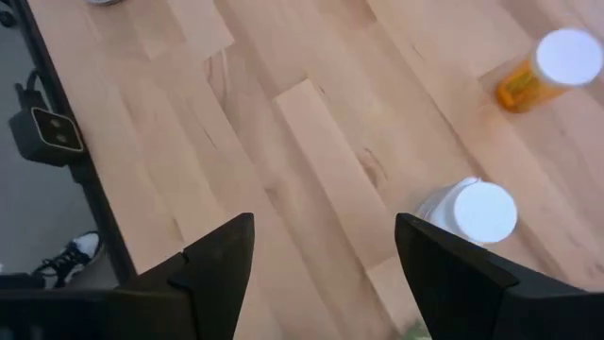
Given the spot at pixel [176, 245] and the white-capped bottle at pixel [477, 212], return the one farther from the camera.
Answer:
The spot at pixel [176, 245], I'd say.
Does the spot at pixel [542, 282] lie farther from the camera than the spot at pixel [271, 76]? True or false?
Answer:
False
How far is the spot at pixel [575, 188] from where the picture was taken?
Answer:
26.9 cm or so.
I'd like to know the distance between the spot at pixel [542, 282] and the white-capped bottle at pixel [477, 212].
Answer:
It comes to 15.0 cm.
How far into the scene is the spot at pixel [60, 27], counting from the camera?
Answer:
Looks like 36.2 cm.
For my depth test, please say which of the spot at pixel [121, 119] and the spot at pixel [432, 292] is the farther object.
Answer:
The spot at pixel [121, 119] is more distant.
